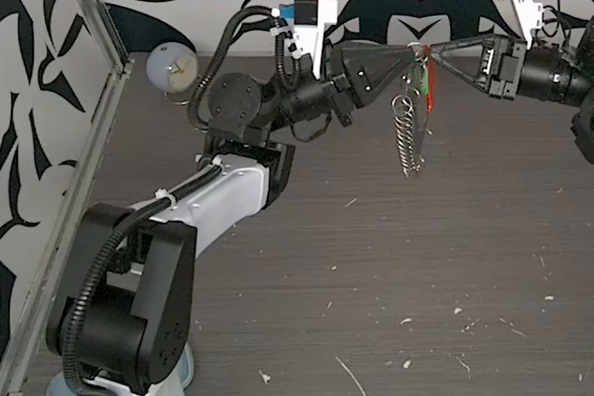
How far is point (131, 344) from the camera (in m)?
0.485
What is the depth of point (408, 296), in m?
0.926
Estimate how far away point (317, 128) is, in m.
0.779
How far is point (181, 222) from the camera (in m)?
0.529
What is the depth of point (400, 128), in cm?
73.1
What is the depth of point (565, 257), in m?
0.972
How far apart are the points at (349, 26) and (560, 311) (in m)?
0.655
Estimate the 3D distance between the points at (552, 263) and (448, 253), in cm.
15.9
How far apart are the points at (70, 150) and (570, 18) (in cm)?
96.8
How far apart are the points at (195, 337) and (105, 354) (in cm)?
42.6
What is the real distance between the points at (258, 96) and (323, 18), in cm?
10.7
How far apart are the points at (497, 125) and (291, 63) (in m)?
0.234
